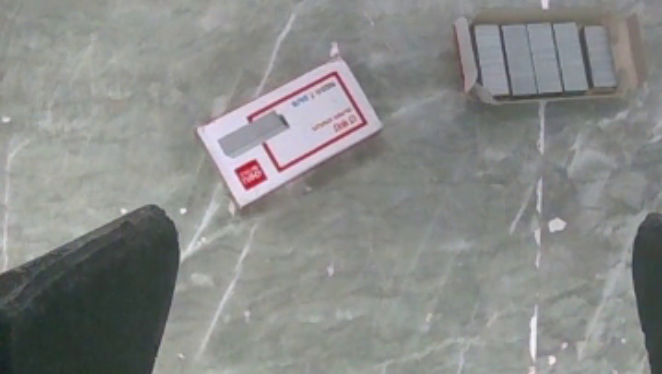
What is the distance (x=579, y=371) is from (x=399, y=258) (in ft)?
0.314

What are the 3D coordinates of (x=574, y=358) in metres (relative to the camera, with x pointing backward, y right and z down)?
(-0.350, 0.109, 0.076)

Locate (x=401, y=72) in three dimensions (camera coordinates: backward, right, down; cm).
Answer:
(-36.2, 3.3, -5.2)

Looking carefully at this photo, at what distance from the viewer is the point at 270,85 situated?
0.353m

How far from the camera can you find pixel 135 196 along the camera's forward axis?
338 mm

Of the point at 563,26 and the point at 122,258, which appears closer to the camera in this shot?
the point at 122,258

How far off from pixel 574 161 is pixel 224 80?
0.165m

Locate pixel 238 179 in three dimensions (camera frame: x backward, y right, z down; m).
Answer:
(-0.328, -0.036, -0.003)

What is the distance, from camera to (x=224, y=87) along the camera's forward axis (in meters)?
0.350

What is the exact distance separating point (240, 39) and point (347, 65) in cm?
4.8

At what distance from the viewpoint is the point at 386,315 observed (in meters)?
0.343

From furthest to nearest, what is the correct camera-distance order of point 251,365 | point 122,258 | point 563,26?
1. point 563,26
2. point 251,365
3. point 122,258

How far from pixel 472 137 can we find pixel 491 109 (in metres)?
0.017

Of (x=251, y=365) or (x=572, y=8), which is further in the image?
(x=572, y=8)

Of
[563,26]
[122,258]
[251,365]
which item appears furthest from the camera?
[563,26]

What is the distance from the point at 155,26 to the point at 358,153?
103mm

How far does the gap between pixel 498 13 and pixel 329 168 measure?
0.112 meters

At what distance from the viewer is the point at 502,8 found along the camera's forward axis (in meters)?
0.371

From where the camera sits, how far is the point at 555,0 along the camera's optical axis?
378 mm

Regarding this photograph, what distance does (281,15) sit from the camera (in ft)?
1.177

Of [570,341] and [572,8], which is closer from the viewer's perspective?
[570,341]

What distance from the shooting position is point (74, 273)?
0.373 feet

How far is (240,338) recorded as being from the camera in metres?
0.334
